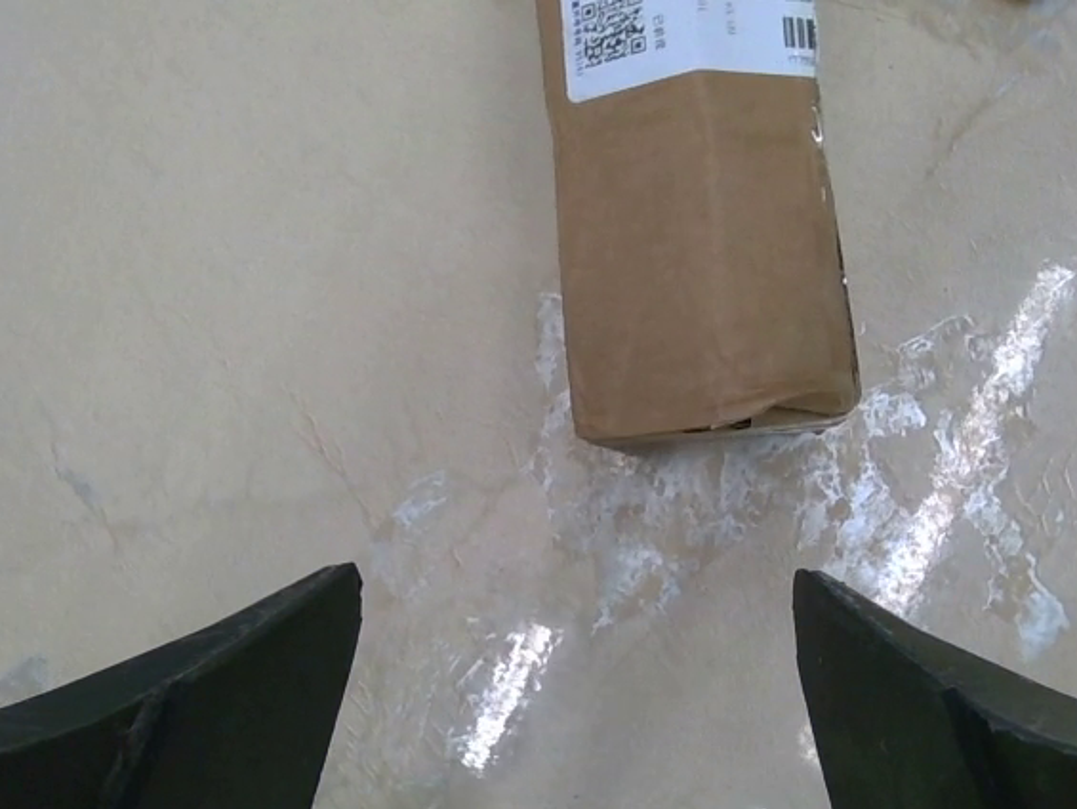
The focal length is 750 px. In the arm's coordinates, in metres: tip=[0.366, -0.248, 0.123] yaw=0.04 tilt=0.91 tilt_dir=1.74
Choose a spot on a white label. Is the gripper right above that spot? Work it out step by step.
White label: at (622, 42)
Where the gripper would land: (635, 553)
Error right in the picture: about 0.005 m
Error up in the picture: about 0.128 m
Picture right, in the arm's axes = (cos(yaw), sin(yaw)) = (cos(0.04), sin(0.04)) = (0.999, 0.040)
Picture up, in the arm's axes = (-sin(yaw), cos(yaw)) = (-0.040, 0.999)
Move = error right * picture right + error up * picture up = 0.005 * (0.999, 0.040) + 0.128 * (-0.040, 0.999) = (0.000, 0.128) m
Goal = tip + move = (0.366, -0.248) + (0.000, 0.128) = (0.366, -0.120) m
Length of the move = sqrt(0.000^2 + 0.128^2) = 0.128 m
Lined up (within 0.02 m)? 0.128 >= 0.02, so no
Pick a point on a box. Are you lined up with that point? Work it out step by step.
Box: at (702, 266)
Where the gripper would land: (635, 553)
Error right in the picture: about 0.024 m
Error up in the picture: about 0.072 m
Picture right, in the arm's axes = (cos(yaw), sin(yaw)) = (cos(0.04), sin(0.04)) = (0.999, 0.040)
Picture up, in the arm's axes = (-sin(yaw), cos(yaw)) = (-0.040, 0.999)
Move = error right * picture right + error up * picture up = 0.024 * (0.999, 0.040) + 0.072 * (-0.040, 0.999) = (0.021, 0.073) m
Goal = tip + move = (0.366, -0.248) + (0.021, 0.073) = (0.387, -0.175) m
Length of the move = sqrt(0.021^2 + 0.073^2) = 0.076 m
Lined up (within 0.02 m)? 0.076 >= 0.02, so no
